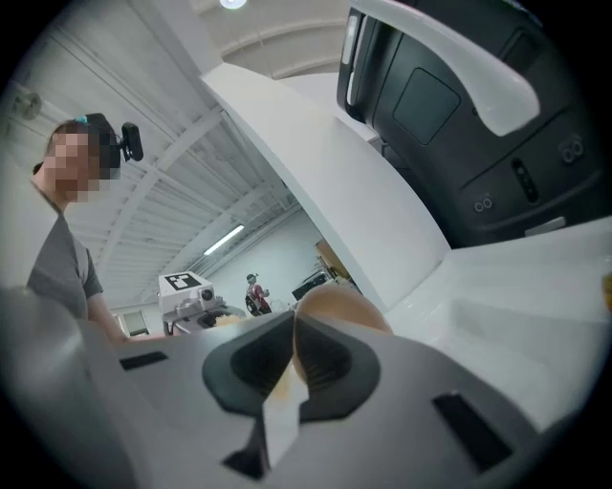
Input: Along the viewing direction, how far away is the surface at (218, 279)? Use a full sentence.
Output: Judging by eye, the surface at (218, 279) is 4.2 m from the camera.
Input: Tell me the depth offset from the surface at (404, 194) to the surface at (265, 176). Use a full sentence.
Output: The extra depth of the surface at (265, 176) over the surface at (404, 194) is 2.2 m.
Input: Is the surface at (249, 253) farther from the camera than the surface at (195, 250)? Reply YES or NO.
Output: YES
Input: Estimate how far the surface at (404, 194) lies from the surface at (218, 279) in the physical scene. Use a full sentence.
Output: The direct distance between the surface at (218, 279) and the surface at (404, 194) works out to 5.0 m.
